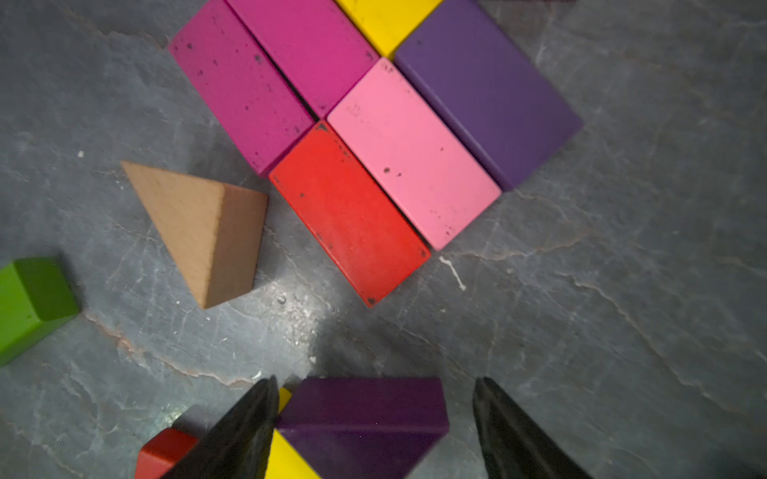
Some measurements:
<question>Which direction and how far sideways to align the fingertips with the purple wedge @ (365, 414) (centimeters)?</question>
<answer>0.4 left</answer>
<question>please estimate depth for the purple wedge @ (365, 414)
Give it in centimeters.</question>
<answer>8.9</answer>
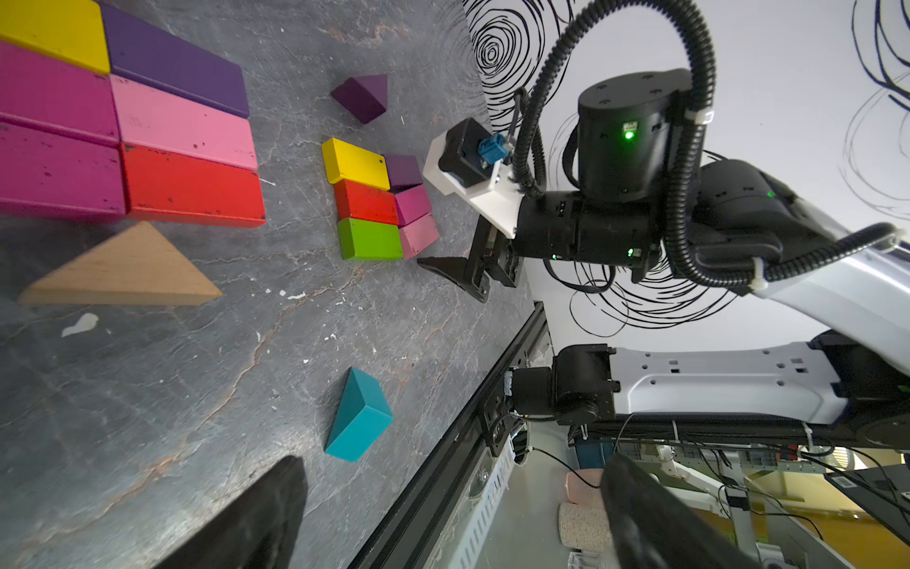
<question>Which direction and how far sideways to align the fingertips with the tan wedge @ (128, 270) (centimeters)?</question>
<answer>12.6 left</answer>
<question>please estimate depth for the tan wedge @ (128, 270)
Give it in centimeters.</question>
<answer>12.4</answer>
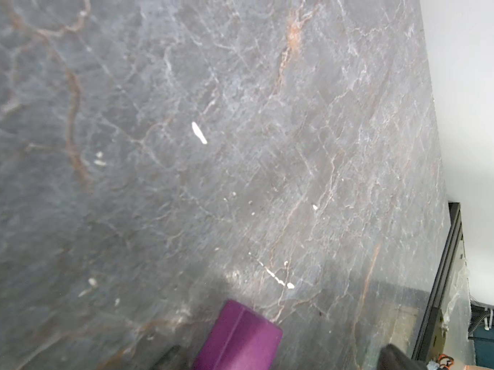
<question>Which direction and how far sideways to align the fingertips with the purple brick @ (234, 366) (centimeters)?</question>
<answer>1.9 left</answer>
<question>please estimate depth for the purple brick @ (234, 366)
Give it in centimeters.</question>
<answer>9.7</answer>
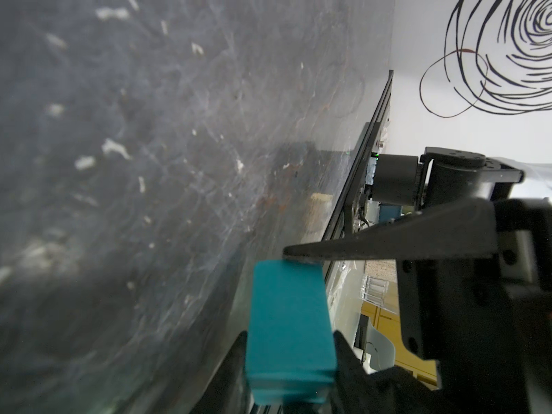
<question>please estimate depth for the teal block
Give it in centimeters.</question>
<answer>8.3</answer>
